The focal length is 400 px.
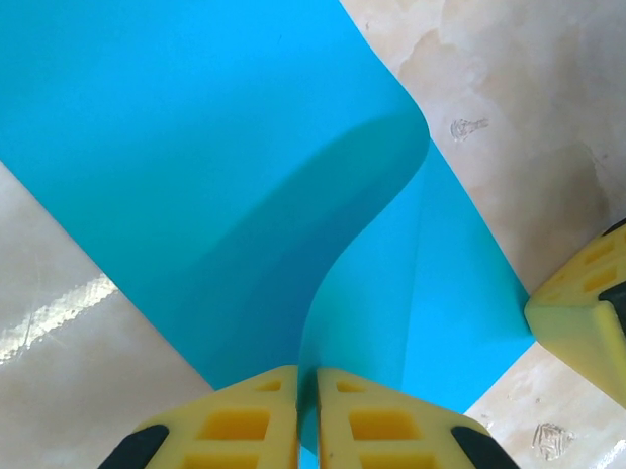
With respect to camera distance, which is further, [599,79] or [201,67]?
[599,79]

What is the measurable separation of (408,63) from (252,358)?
0.320 ft

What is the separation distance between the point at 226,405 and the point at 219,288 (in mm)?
42

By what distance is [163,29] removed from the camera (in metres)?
0.10

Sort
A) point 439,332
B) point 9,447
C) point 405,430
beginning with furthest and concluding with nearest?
point 439,332 > point 9,447 > point 405,430

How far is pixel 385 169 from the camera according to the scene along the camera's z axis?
0.12m

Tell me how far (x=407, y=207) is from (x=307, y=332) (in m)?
0.05

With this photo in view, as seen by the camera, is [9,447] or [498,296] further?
[498,296]

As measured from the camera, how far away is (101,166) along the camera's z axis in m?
0.10

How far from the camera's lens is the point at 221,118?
10.5 cm

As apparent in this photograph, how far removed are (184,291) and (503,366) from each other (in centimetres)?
10.8

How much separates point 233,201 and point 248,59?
3.8cm

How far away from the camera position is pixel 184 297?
4.15 inches

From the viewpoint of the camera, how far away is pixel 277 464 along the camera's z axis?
5.4cm

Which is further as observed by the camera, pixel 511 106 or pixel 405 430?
pixel 511 106

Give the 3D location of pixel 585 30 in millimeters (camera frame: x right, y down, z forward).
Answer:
(92, -69, 136)

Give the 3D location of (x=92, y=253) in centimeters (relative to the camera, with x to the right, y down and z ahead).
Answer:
(-5.6, 0.5, 9.9)

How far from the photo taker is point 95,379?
0.10 meters

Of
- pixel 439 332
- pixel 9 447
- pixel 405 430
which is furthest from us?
pixel 439 332

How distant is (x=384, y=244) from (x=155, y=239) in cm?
6.3

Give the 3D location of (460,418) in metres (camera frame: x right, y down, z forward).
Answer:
(0.025, 0.031, 0.066)

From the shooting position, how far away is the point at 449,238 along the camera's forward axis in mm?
126

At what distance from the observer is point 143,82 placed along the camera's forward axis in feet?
0.33
